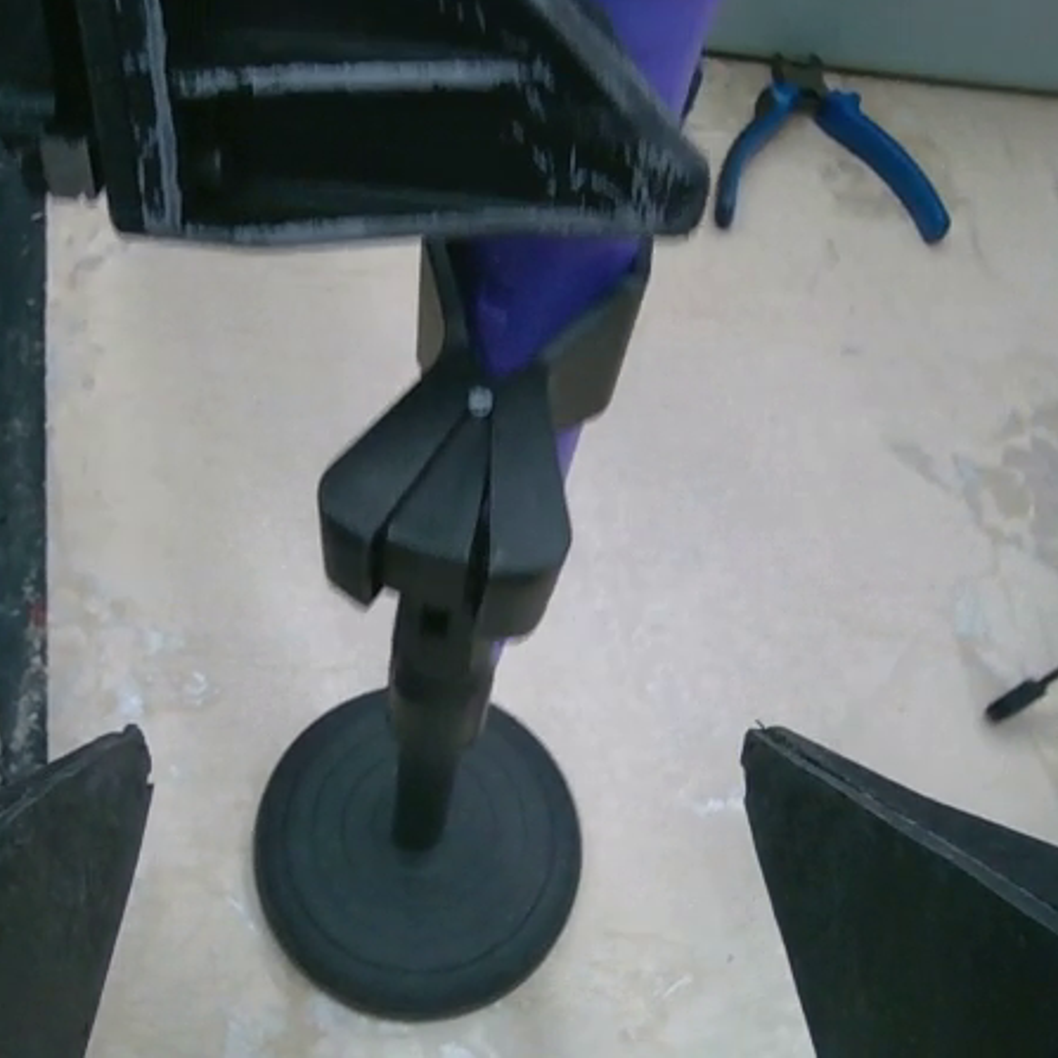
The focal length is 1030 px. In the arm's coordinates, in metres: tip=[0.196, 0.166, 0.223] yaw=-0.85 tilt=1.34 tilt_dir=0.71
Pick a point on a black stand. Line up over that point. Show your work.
Black stand: at (417, 857)
Where the gripper would land: (413, 995)
Offset right in the image ≈ 0.001 m
Offset up in the image ≈ 0.040 m
Image right, in the arm's axes = (cos(yaw), sin(yaw)) = (cos(-0.85), sin(-0.85)) = (0.660, -0.751)
Image up, in the arm's axes = (-sin(yaw), cos(yaw)) = (0.751, 0.660)
Move = offset right * image right + offset up * image up = 0.001 * (0.660, -0.751) + 0.040 * (0.751, 0.660) = (0.031, 0.026) m
Goal = tip + move = (0.196, 0.166) + (0.031, 0.026) = (0.227, 0.192) m
Length of the move = sqrt(0.031^2 + 0.026^2) = 0.040 m
Already lined up (within 0.02 m)? 0.040 >= 0.02, so no
